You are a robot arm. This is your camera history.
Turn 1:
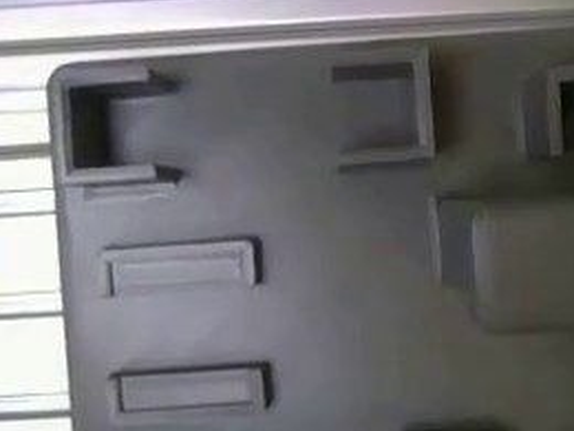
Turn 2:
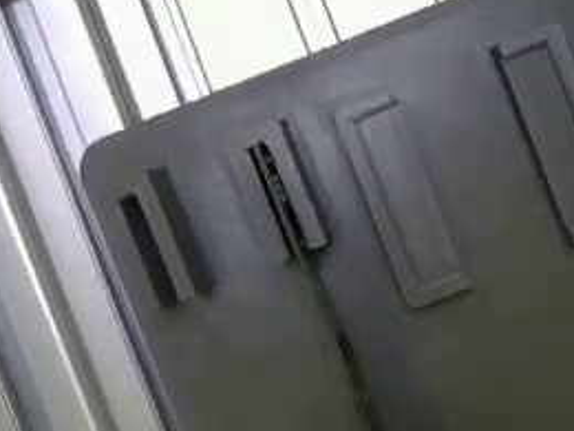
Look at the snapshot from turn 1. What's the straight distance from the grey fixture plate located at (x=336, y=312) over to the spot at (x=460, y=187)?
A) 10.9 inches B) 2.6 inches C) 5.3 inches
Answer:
B
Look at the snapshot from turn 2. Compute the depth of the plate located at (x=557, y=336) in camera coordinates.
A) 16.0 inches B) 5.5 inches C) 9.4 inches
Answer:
C
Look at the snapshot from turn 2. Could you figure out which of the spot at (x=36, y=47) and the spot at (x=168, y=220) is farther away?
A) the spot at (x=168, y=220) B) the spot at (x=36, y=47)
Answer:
B
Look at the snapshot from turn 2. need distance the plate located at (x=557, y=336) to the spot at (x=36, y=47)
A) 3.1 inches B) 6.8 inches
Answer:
B
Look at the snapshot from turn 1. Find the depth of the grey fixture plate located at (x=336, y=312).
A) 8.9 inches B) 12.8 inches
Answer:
B
